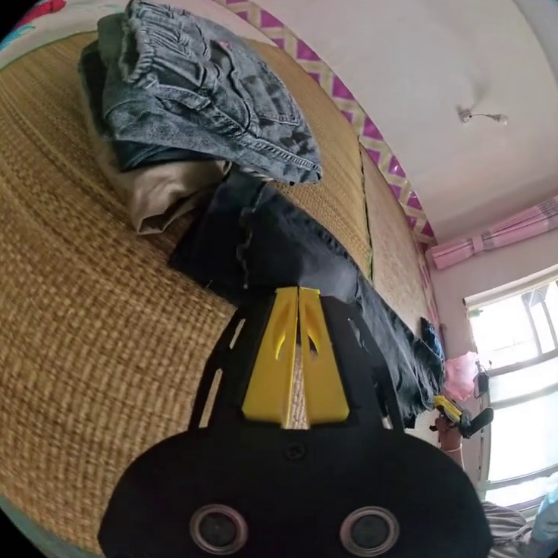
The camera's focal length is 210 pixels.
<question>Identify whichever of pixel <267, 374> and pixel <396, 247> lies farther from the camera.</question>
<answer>Pixel <396, 247>, it's more distant.</answer>
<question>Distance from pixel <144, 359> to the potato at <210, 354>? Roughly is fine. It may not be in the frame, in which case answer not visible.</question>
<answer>not visible</answer>
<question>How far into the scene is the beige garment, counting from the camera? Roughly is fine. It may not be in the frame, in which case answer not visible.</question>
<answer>The beige garment sits about 20 cm away.</answer>
